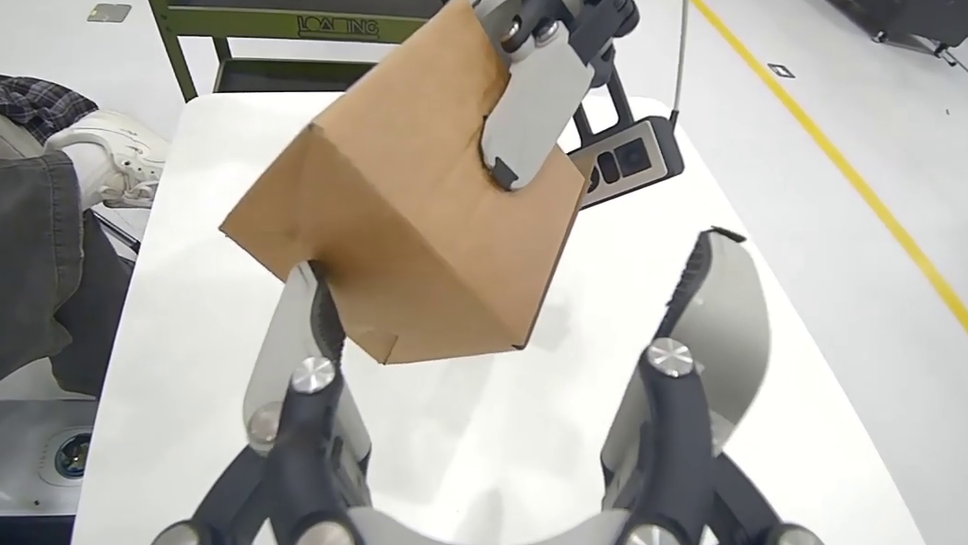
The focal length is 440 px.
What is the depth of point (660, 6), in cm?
234.0
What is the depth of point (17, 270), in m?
0.38
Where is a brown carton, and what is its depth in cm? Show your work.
Location: (439, 262)
Endpoints: (333, 103), (538, 308)
Size in the image = sqrt((538 - 333)^2 + (308 - 103)^2) = 290 px
Actual size: about 7.9 cm
Distance = focal length * actual size / size in the image = 440 * 7.9 / 290 = 12.0 cm
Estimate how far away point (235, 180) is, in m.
0.41
